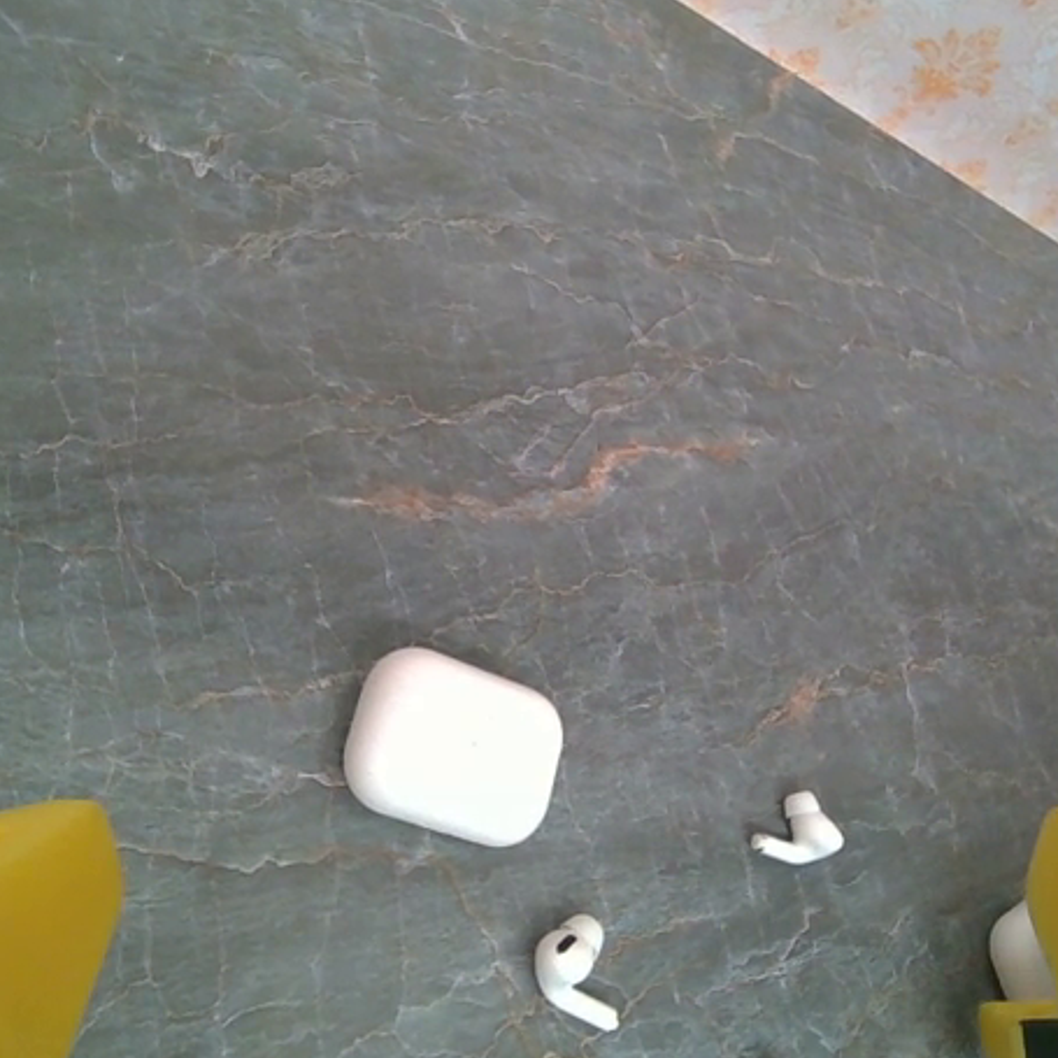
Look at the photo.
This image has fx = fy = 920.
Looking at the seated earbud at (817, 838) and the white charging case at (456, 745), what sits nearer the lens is the white charging case.
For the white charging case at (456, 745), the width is 58 mm.
